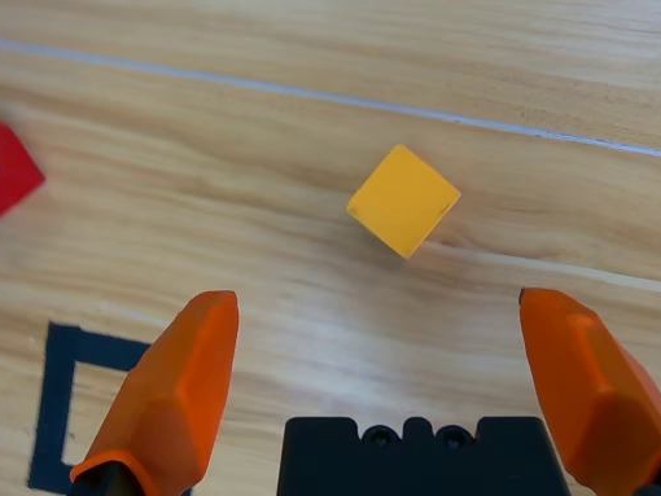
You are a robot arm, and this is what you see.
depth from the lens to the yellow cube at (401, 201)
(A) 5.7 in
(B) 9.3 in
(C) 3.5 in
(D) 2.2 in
(B) 9.3 in
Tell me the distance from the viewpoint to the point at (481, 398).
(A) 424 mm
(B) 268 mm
(B) 268 mm
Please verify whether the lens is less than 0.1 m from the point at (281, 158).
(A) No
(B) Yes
(A) No
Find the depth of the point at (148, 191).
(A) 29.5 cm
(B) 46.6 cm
(A) 29.5 cm
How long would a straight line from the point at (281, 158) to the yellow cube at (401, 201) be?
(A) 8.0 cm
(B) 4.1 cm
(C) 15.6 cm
(A) 8.0 cm
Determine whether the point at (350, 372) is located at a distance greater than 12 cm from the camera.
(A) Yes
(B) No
(A) Yes
